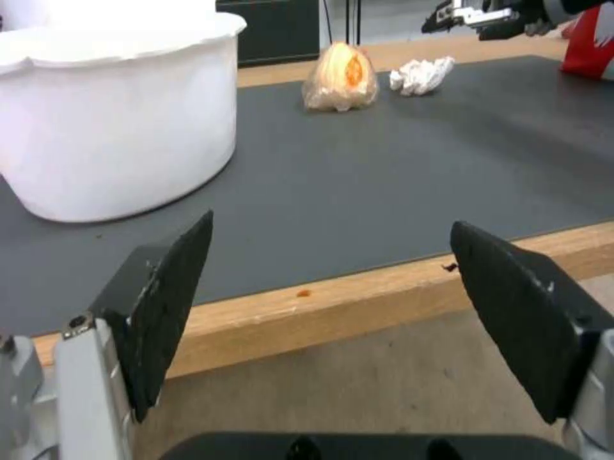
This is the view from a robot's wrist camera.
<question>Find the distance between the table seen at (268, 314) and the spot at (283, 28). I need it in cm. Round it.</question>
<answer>A string stretched from the table seen at (268, 314) to the spot at (283, 28) would measure 56 centimeters.</answer>
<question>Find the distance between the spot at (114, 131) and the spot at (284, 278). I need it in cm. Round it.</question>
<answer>A string stretched from the spot at (114, 131) to the spot at (284, 278) would measure 14 centimeters.</answer>
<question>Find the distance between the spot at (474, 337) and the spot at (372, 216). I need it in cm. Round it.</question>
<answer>A string stretched from the spot at (474, 337) to the spot at (372, 216) would measure 110 centimeters.</answer>
